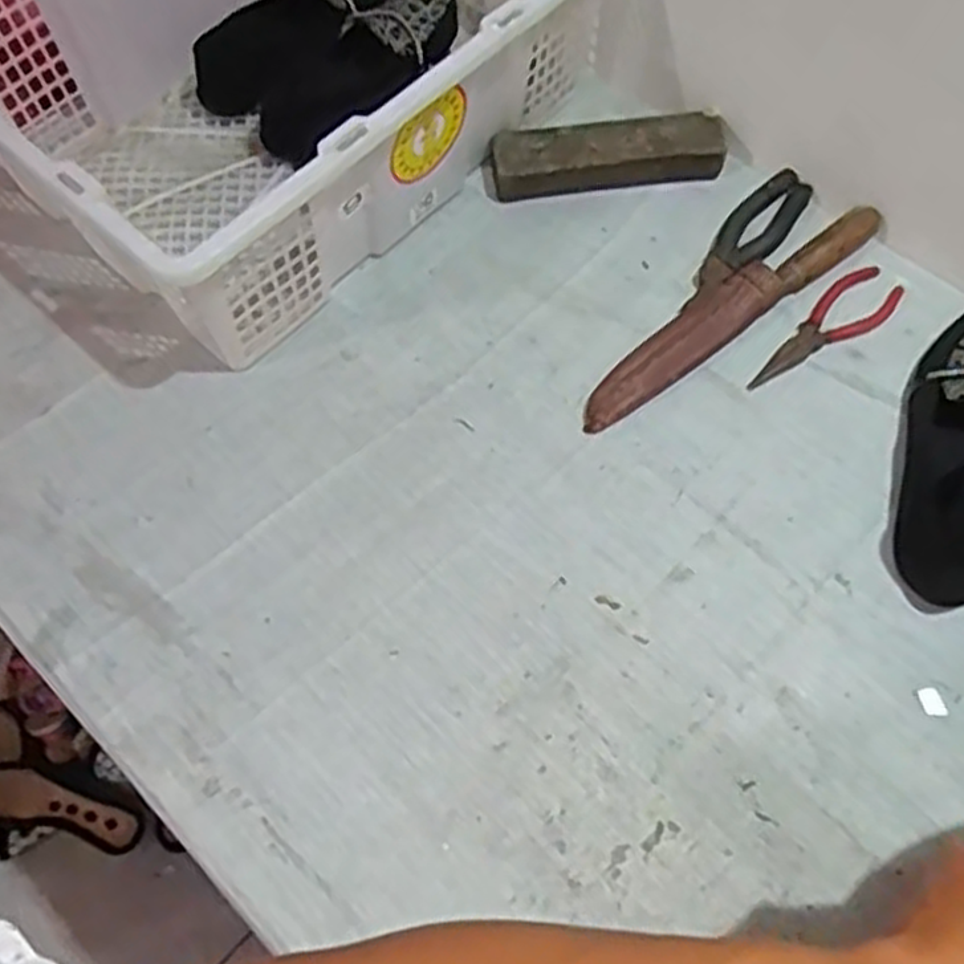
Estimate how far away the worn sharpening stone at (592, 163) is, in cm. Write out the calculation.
Edges: (490, 168), (725, 140)
Real size ~ 20.4 cm
Size in pixels = sqrt((725 - 490)**2 + (168 - 140)**2) = 237 px
Focal length ~ 930 px
Distance from the camera = focal length * real size / size in pixels = 930 * 20.4 / 237 = 80.1 cm
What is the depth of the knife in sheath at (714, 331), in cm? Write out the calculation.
Edges: (583, 411), (867, 206)
Real size ~ 27.0 cm
Size in pixels = sqrt((867 - 583)**2 + (411 - 206)**2) = 350 px
Distance from the camera = focal length * real size / size in pixels = 930 * 27.0 / 350 = 71.7 cm
